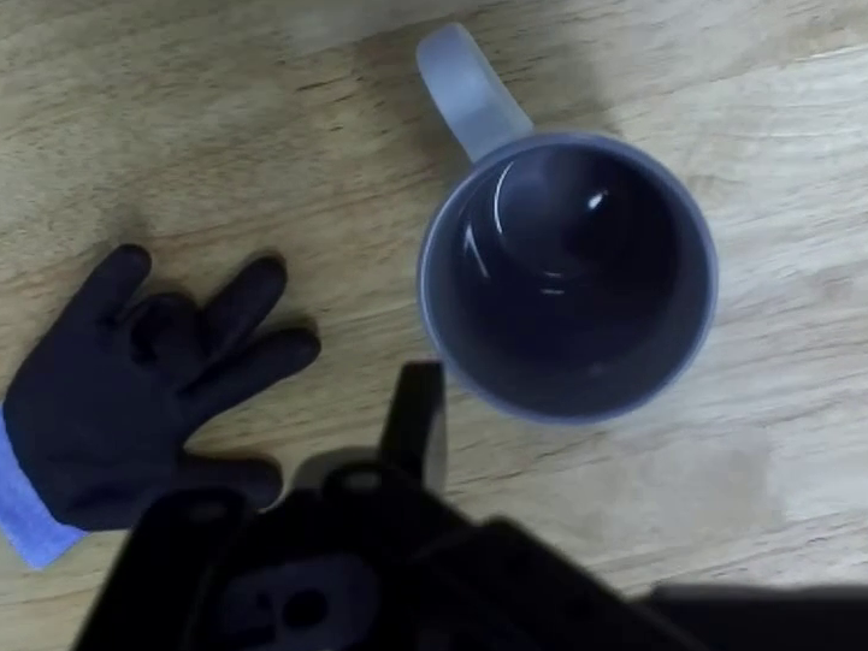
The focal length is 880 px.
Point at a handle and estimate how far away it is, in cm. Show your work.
Position in the image: (486, 119)
Edges: (440, 110), (495, 73)
Apparent span = sqrt((495 - 440)**2 + (110 - 73)**2) = 66 px
True span ~ 1.9 cm
Depth = focal length * true span / apparent span = 880 * 1.9 / 66 = 25.3 cm
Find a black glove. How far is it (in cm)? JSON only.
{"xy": [134, 372], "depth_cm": 37.6}
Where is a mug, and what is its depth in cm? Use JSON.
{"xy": [567, 276], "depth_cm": 36.5}
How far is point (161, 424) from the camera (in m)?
0.386
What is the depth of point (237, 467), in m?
0.401
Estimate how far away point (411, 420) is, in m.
0.135
